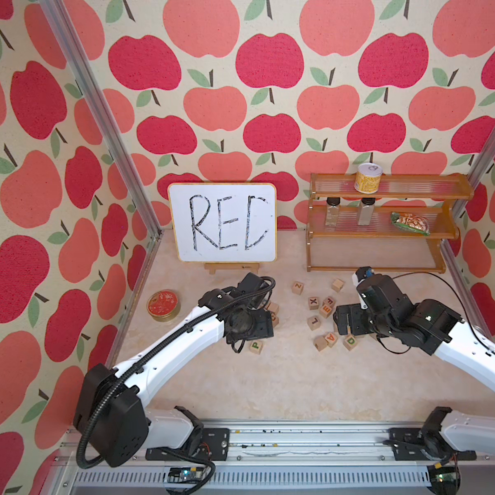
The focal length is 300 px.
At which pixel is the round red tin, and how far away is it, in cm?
(163, 304), 96.8 cm
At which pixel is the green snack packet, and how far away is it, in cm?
(414, 223), 96.4 cm
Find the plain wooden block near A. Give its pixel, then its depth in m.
(320, 343), 0.909 m
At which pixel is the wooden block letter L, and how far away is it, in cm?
(314, 322), 94.1 cm
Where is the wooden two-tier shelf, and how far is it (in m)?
(410, 206), 1.163 m
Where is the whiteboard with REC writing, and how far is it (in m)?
(215, 222), 1.005 m
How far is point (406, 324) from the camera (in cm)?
51.4
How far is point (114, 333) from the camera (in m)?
0.99
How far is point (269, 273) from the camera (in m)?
1.09
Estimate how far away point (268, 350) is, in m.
0.91
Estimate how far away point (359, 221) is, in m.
1.02
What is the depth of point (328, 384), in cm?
85.0
